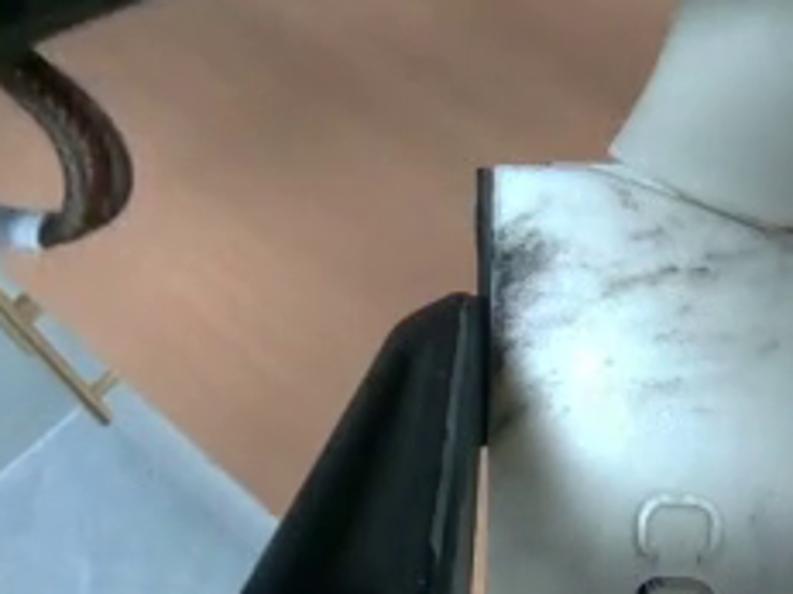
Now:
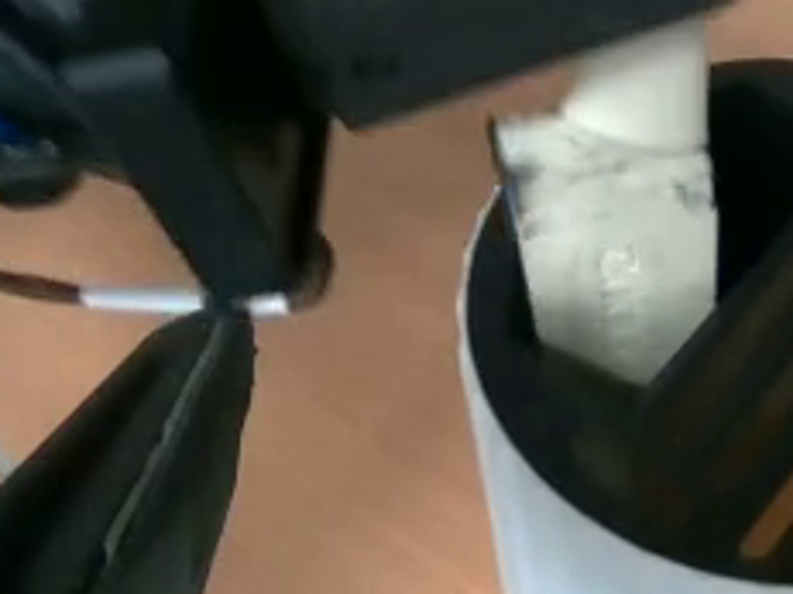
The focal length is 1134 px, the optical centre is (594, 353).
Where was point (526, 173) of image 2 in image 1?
moved
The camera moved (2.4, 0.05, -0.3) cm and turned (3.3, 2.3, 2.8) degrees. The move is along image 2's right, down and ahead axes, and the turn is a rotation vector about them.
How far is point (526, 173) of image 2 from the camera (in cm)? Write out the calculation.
Same point in image 1: it moved, so can't triangulate
Depth by eye ≈ 23.0 cm
